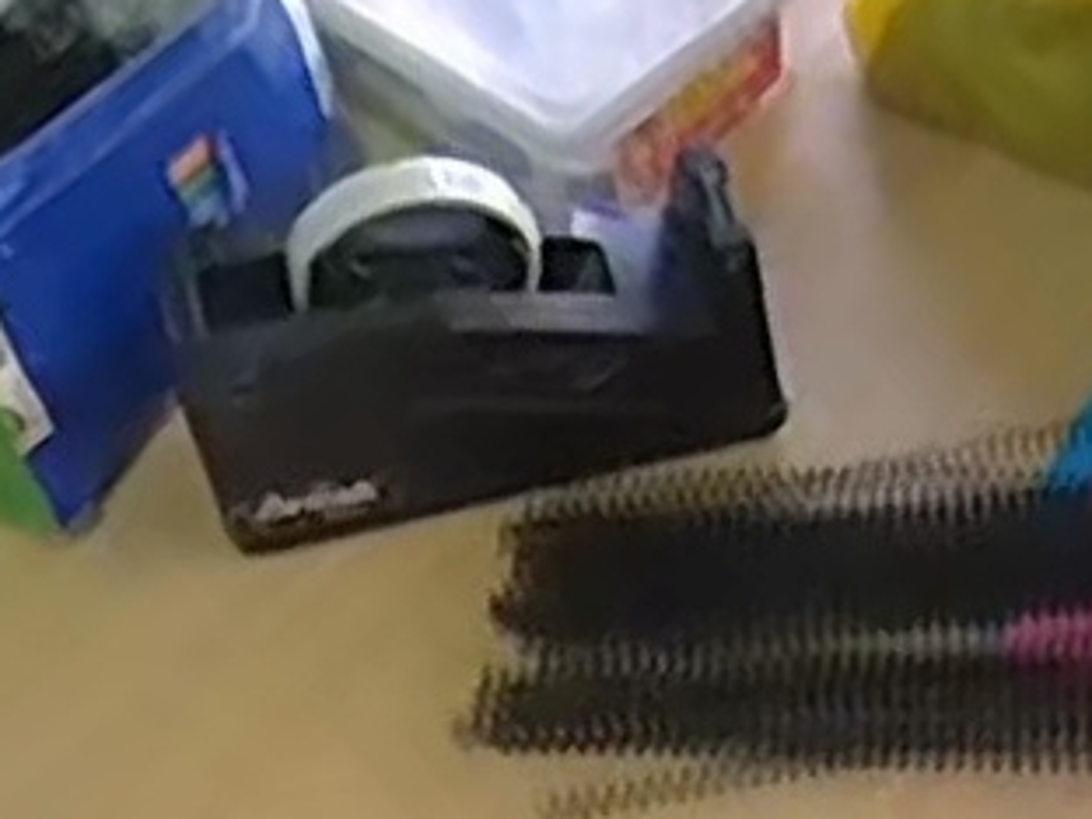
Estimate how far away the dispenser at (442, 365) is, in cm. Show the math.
Endpoints: (178, 399), (765, 290)
Physical size ≈ 20.3 cm
Apparent size = √((765 - 178)² + (399 - 290)²) = 597 px
Focal length ≈ 2190 px
Depth = focal length × physical size / apparent size = 2190 × 20.3 / 597 = 74.5 cm
